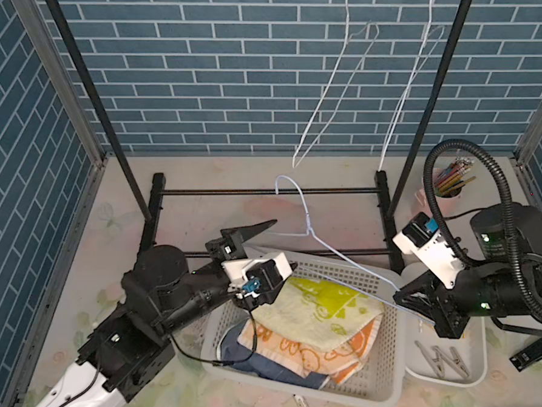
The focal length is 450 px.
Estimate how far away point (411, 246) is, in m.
0.557
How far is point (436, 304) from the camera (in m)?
0.532
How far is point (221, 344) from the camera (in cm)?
81.7
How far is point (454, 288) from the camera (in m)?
0.541
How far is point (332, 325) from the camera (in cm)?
84.3
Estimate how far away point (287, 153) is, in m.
1.280
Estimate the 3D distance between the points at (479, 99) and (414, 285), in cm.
73.2
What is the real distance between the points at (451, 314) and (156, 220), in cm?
75.7
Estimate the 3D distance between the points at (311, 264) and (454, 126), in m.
0.588
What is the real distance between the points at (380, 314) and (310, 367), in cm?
17.2
